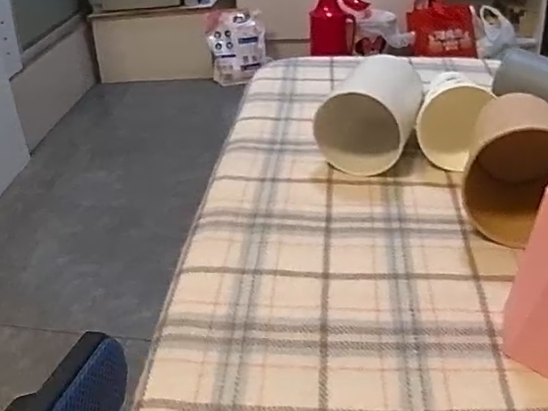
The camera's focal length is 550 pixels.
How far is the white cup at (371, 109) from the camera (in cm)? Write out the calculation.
Real span ≈ 10.9 cm
Edge pixels: (340, 170), (398, 57)
Apparent span = √((398 − 340)² + (170 − 57)²) = 127 px
Distance from the camera = focal length × real span / apparent span = 550 × 10.9 / 127 = 47.2 cm
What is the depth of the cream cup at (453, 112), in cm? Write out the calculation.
Real span ≈ 7.3 cm
Edge pixels: (430, 164), (467, 81)
Apparent span = √((467 − 430)² + (164 − 81)²) = 91 px
Distance from the camera = focal length × real span / apparent span = 550 × 7.3 / 91 = 44.1 cm
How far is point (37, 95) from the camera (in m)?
1.53
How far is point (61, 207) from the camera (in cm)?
125.4
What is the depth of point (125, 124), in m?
1.64
